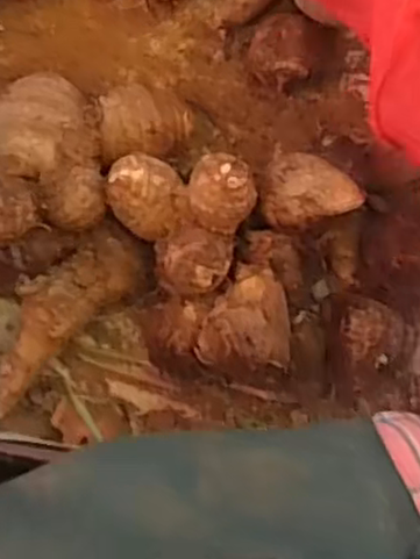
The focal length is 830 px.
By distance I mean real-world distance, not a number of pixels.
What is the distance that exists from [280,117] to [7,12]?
0.591ft

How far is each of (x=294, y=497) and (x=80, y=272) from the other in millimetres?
201

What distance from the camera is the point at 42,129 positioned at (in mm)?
420

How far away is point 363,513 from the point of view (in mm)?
269

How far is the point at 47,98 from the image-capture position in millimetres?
434

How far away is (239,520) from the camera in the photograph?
26.9 cm

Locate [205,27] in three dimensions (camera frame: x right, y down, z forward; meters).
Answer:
(-0.003, -0.153, 0.495)

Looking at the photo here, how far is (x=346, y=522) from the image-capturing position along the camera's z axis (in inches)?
10.44

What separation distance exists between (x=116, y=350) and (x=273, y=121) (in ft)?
0.534

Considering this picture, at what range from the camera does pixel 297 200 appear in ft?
1.330

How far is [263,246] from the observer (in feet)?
1.408

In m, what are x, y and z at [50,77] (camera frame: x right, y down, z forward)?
(-0.088, -0.112, 0.450)

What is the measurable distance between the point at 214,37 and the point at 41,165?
145 millimetres

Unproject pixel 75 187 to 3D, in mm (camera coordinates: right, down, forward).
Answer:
(-69, -48, 423)

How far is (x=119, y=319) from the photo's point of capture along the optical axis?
47.6 centimetres

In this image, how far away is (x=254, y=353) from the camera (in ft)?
1.304

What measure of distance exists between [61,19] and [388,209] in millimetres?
228
